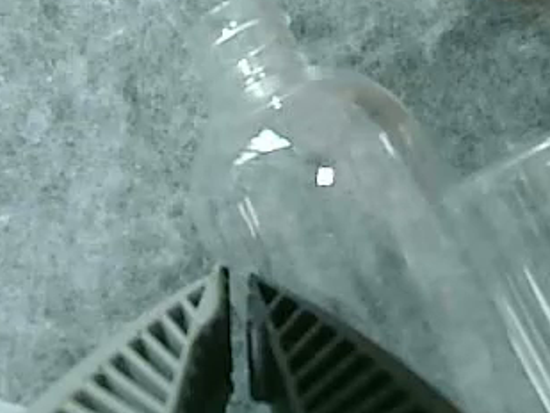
The front-to-back separation from point (397, 372) back to point (194, 260) is 0.051 m.
The front-to-back separation from point (162, 349) back to point (168, 271) is 0.046 m.
Point (109, 226) lies at roughly 0.164 m from the camera.
The distance between the lens and point (408, 66) is 0.173 m.
The distance of point (194, 260) from point (155, 9) is about 0.055 m.
The distance between the lens and point (155, 9) is 0.174 m.
